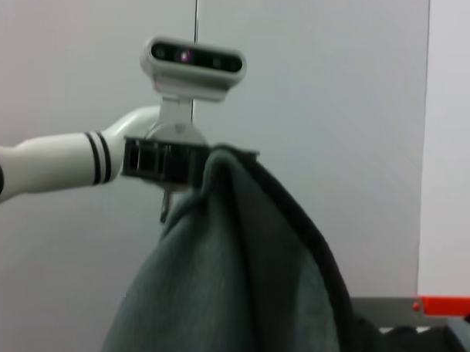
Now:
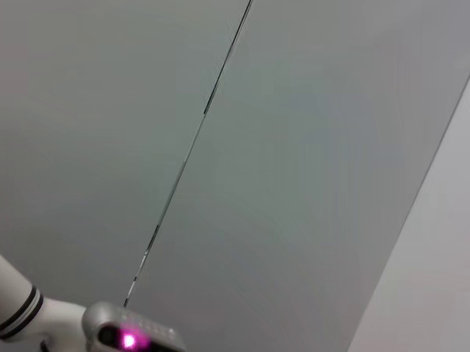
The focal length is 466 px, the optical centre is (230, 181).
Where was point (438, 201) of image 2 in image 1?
[447, 64]
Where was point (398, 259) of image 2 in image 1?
[431, 137]
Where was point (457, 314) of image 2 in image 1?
out of view
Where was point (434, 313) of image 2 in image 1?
out of view
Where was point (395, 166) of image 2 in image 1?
[393, 50]
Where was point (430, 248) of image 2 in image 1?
[458, 109]
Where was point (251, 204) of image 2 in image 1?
[270, 130]
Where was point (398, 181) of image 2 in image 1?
[401, 63]
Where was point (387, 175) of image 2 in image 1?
[388, 61]
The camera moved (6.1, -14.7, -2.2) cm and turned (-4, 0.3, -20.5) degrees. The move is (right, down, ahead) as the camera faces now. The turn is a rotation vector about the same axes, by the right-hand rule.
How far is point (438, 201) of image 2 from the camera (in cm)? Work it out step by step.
Same point in image 1: (447, 64)
Lens distortion: small
Corrected for the turn = (447, 64) rotated by (4, -0.3, 20.5) degrees = (480, 115)
Disparity in y = 115 - 201 = -86 px
Pixels from centre = 115 - 181 = -66 px
Depth = (focal length * move down - pixels from centre * move ahead) / disparity = (466 * (-14.7) - (-66) * (-2.2)) / (-86) = (-6850.2 - 145.2) / (-86) = -6995.4 / (-86) = 81.3 cm
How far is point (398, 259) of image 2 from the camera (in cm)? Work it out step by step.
Same point in image 1: (431, 137)
Lens distortion: small
Corrected for the turn = (431, 137) rotated by (4, -0.3, 20.5) degrees = (437, 178)
Disparity in y = 178 - 259 = -81 px
Pixels from centre = 178 - 181 = -3 px
Depth = (focal length * move down - pixels from centre * move ahead) / disparity = (466 * (-14.7) - (-3) * (-2.2)) / (-81) = (-6850.2 - 6.6) / (-81) = -6856.8 / (-81) = 84.7 cm
